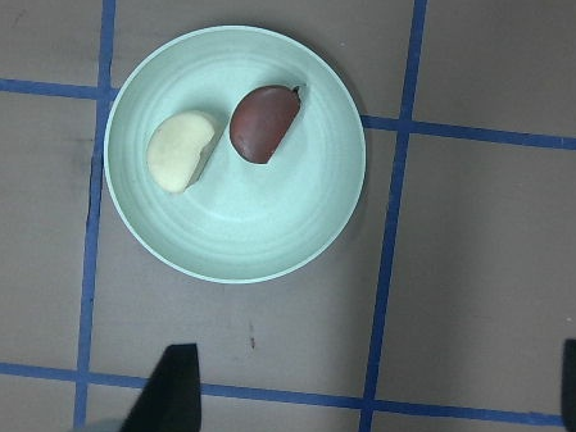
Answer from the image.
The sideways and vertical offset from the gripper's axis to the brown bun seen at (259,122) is 6.5 centimetres left and 4.3 centimetres up.
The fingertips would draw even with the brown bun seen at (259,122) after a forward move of 28.1 centimetres.
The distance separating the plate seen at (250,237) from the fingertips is 33.2 centimetres.
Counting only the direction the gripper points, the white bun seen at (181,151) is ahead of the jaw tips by 28.0 centimetres.
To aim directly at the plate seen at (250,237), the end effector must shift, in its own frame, down.
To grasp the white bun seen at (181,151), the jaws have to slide left.
